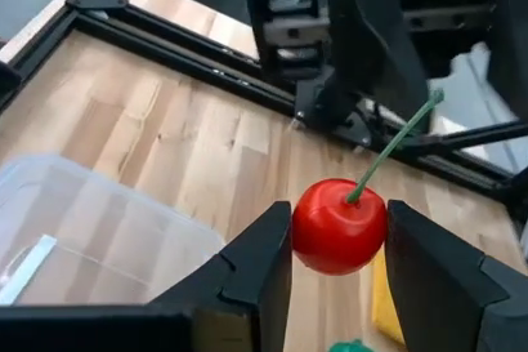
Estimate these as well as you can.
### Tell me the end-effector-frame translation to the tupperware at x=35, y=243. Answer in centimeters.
Go 23.6cm to the left, 13.4cm down and 20.0cm forward.

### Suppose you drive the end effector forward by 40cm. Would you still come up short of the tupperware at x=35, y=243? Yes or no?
no

